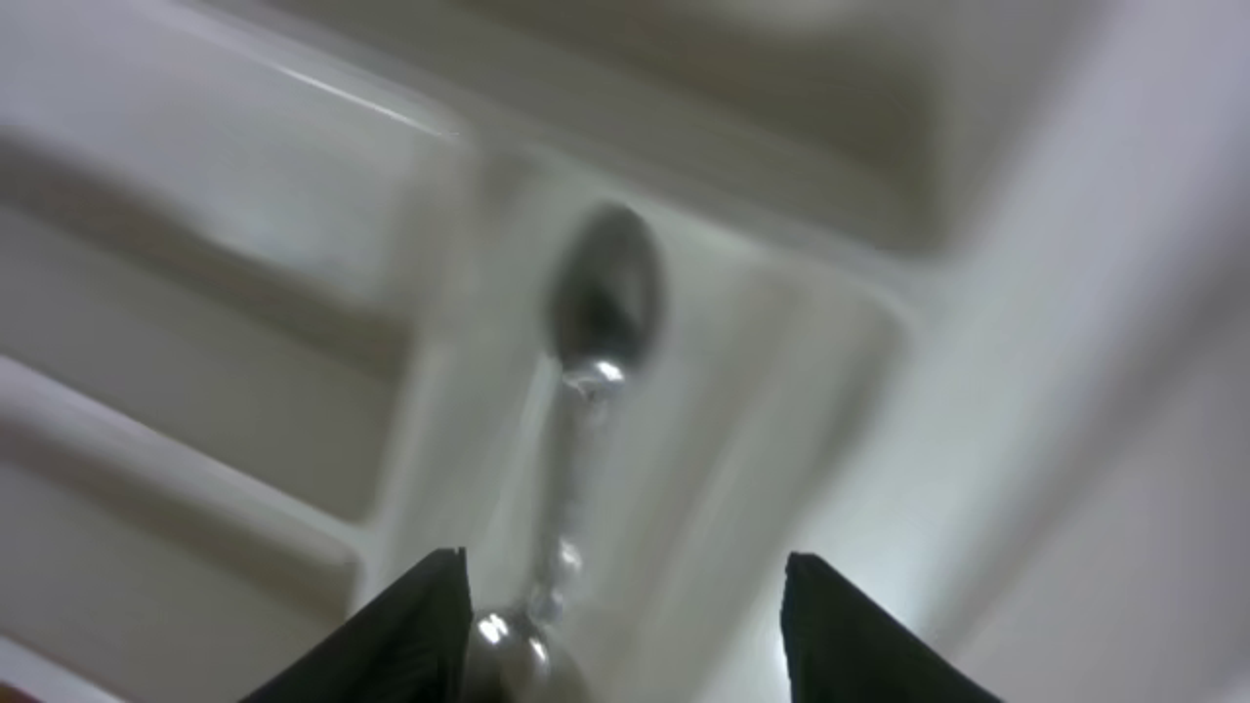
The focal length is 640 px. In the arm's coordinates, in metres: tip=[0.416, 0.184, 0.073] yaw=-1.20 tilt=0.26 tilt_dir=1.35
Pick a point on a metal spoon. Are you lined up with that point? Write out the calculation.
Metal spoon: at (606, 293)
Spot straight below the gripper: (685, 399)
Gap right in the picture ≈ -0.021 m
Gap up in the picture ≈ 0.028 m
Picture right, in the arm's axes = (cos(yaw), sin(yaw)) = (cos(-1.20), sin(-1.20)) = (0.362, -0.932)
Picture up, in the arm's axes = (-sin(yaw), cos(yaw)) = (0.932, 0.362)
Move = gap right * picture right + gap up * picture up = -0.021 * (0.362, -0.932) + 0.028 * (0.932, 0.362) = (0.018, 0.030) m
Goal = tip + move = (0.416, 0.184) + (0.018, 0.030) = (0.434, 0.214) m
Distance to move = sqrt(0.018^2 + 0.030^2) = 0.035 m
Lined up (within 0.02 m)? 0.035 >= 0.02, so no
